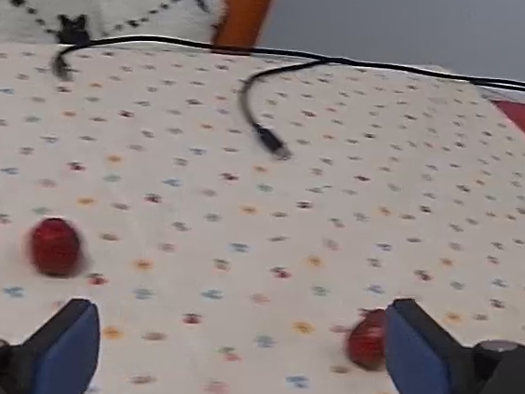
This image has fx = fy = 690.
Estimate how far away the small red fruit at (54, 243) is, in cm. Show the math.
True size ≈ 2.5 cm
Edges: (54, 217), (54, 276)
Size in the image = 276 - 217 = 59 px
Distance from the camera = focal length * true size / size in the image = 690 * 2.5 / 59 = 29.2 cm
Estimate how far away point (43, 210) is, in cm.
32.6
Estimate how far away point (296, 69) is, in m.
0.571
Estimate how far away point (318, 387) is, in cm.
27.8
